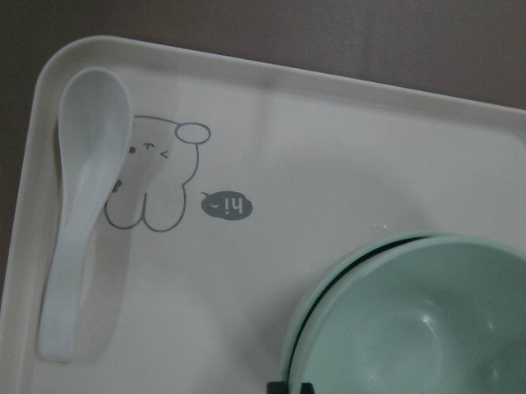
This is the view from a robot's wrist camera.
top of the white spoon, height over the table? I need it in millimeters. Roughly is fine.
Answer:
Around 22 mm.
